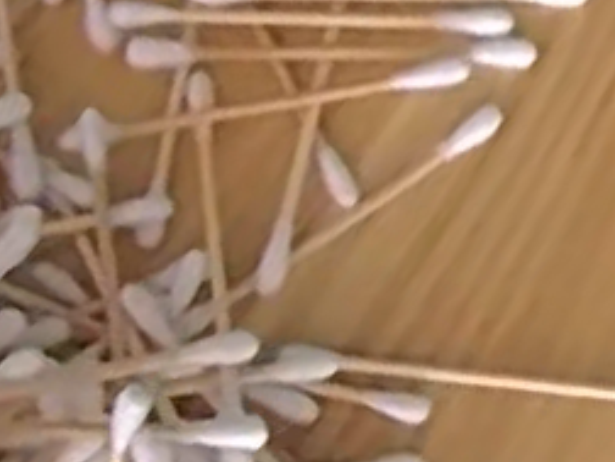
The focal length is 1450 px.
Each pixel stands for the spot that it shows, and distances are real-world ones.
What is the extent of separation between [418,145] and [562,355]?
45 millimetres

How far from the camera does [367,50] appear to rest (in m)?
0.258

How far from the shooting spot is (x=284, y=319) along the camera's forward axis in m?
0.256

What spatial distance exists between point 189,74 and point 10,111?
0.032 metres

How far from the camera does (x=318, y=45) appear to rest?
25.8 centimetres

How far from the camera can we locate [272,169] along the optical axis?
261mm

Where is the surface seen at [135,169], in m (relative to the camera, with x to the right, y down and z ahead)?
(-0.031, -0.011, 0.260)

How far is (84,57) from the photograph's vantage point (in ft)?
0.870

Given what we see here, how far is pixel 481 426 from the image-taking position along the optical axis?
9.87 inches

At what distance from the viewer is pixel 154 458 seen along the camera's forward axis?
20.5cm

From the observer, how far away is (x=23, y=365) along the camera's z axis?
0.220m

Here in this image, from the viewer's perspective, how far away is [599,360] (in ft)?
0.825

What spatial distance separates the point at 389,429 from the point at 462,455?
0.013 metres

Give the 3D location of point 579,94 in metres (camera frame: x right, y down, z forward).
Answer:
(0.049, -0.025, 0.261)

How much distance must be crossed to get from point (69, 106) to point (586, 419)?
0.109 m

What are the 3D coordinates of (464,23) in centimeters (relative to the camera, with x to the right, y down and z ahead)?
(2.8, -3.7, 25.9)

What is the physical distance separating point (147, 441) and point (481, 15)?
102mm
